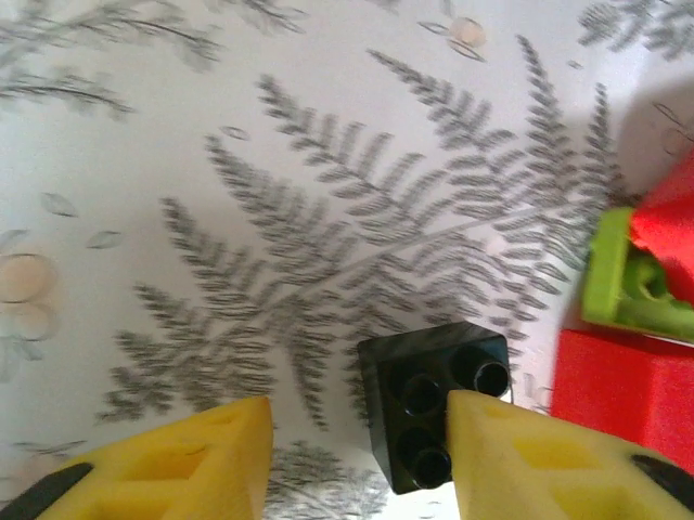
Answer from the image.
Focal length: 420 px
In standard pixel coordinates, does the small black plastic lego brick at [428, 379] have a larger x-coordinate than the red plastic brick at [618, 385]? No
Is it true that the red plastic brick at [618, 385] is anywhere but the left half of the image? Yes
